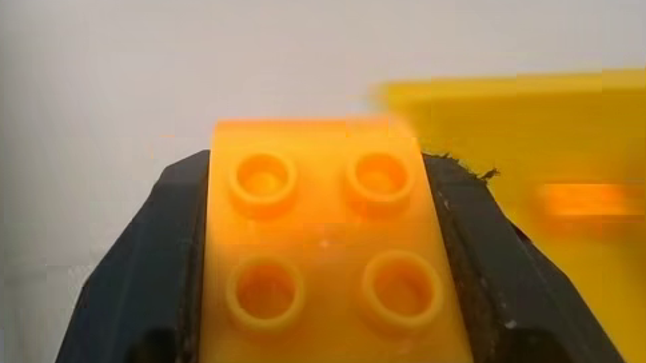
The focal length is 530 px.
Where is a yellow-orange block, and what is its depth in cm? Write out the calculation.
Pixel: (331, 264)
Opposite edges: (208, 248), (442, 243)
Apparent size = sqrt((442 - 208)^2 + (248 - 243)^2) = 234 px
Real size ≈ 3.2 cm
Depth = focal length * real size / apparent size = 530 * 3.2 / 234 = 7.2 cm
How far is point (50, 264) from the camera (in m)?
0.24
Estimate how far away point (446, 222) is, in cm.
7.2
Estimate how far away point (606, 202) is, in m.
0.21
